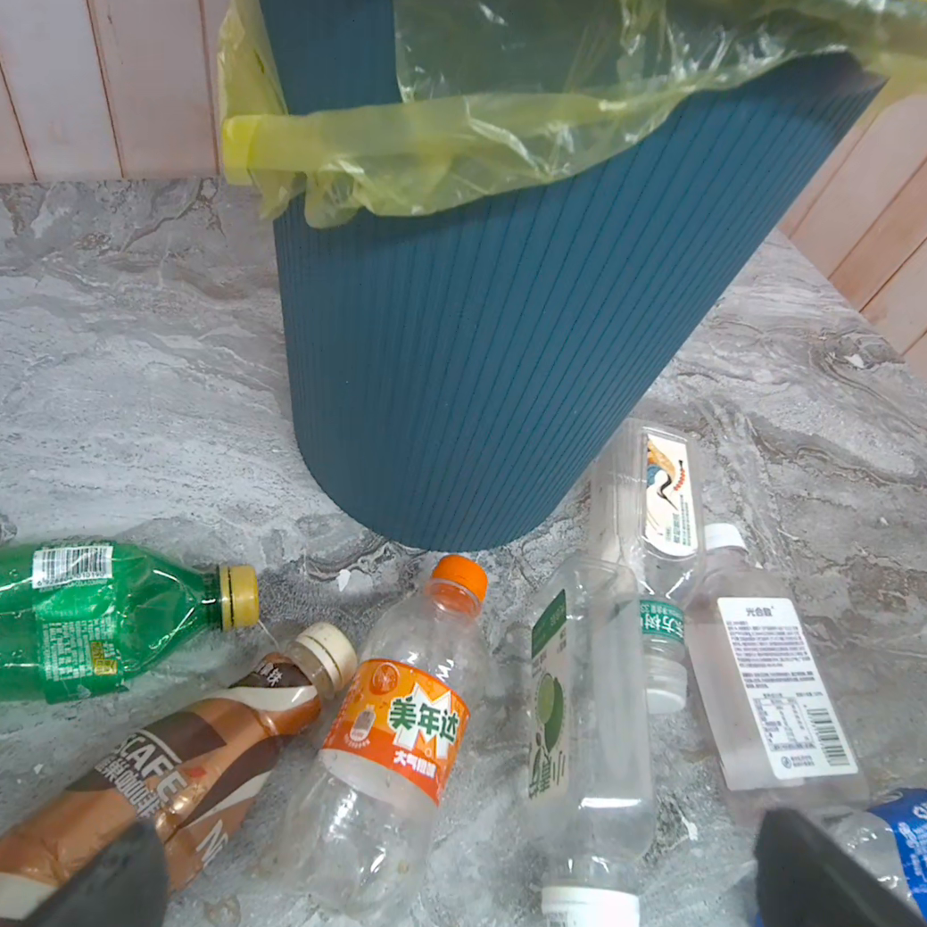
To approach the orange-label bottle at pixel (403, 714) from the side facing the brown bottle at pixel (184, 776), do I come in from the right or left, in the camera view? Left
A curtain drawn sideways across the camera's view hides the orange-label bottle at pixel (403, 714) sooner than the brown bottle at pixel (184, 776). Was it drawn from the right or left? Right
